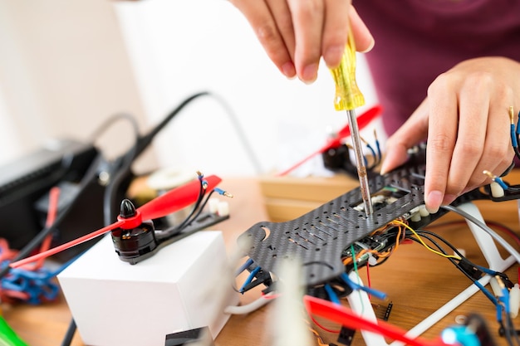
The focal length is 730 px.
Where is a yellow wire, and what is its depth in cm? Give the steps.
Pixel: (424, 243)
Opposite edges: (394, 220), (459, 260)
Apparent span = sqrt((459 - 394)**2 + (260 - 220)**2) = 76 px
Actual span ~ 4.4 cm
Distance from the camera = focal length * actual span / apparent span = 730 * 4.4 / 76 = 42.3 cm
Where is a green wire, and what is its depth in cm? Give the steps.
Pixel: (357, 275)
Opposite edges: (351, 244), (362, 314)
Apparent span = sqrt((362 - 351)**2 + (314 - 244)**2) = 71 px
Actual span ~ 3.8 cm
Distance from the camera = focal length * actual span / apparent span = 730 * 3.8 / 71 = 39.1 cm
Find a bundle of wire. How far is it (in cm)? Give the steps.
Pixel: (193, 211)
Opposite edges: (160, 240), (215, 187)
Apparent span = sqrt((215 - 160)**2 + (240 - 187)**2) = 76 px
Actual span ~ 4.8 cm
Distance from the camera = focal length * actual span / apparent span = 730 * 4.8 / 76 = 46.1 cm
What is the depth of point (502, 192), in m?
0.428
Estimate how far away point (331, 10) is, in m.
0.377
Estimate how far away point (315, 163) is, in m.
0.599
